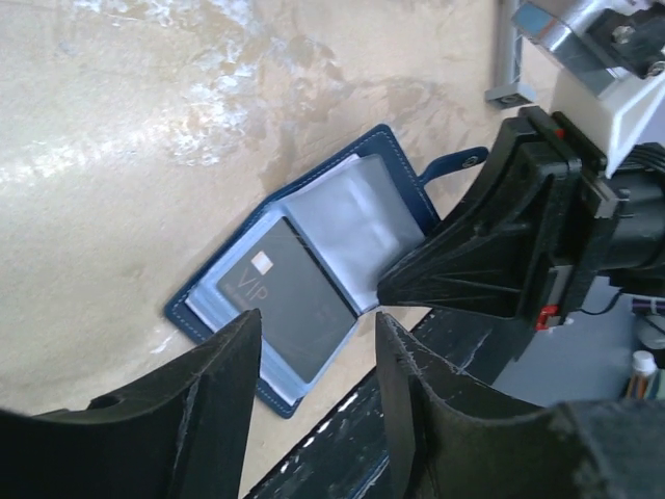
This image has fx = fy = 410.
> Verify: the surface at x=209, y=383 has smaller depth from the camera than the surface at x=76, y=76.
Yes.
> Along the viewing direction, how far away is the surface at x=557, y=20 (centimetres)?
14.6 centimetres.
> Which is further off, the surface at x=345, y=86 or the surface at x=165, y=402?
The surface at x=345, y=86.
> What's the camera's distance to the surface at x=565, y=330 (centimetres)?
49.5 centimetres.
